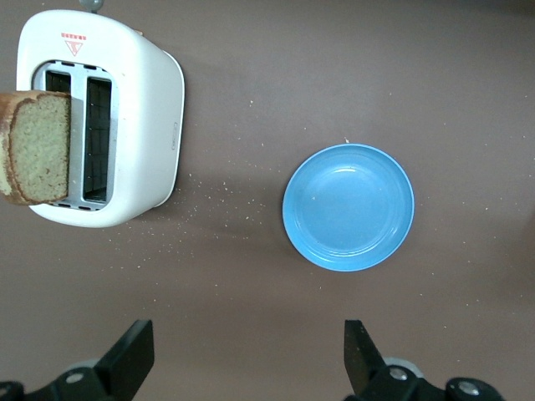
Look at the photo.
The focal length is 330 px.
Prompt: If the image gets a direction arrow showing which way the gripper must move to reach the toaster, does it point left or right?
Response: left

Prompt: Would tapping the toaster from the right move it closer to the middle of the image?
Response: no

